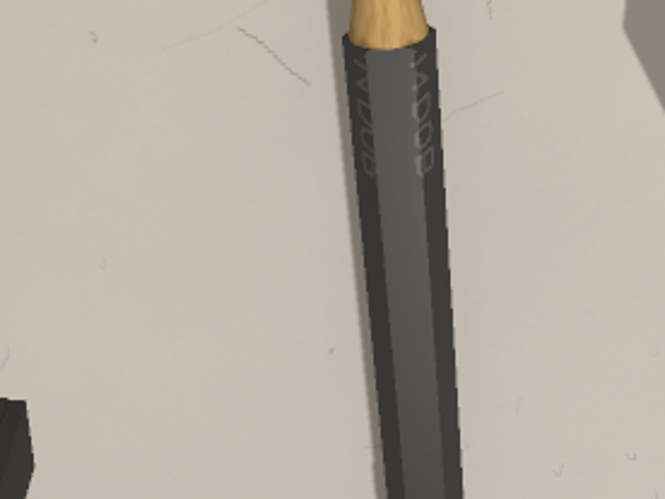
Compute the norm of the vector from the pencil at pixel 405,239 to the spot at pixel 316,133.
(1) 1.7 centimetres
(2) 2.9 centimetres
(1)
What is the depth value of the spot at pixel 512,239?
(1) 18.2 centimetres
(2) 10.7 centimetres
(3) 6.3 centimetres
(1)
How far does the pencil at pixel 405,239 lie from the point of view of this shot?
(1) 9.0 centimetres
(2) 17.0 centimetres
(2)
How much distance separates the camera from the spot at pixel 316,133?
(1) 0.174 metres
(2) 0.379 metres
(1)
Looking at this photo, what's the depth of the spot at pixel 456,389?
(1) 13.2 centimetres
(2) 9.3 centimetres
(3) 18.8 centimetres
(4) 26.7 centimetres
(3)
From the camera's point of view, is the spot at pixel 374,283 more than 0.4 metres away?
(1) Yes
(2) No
(2)
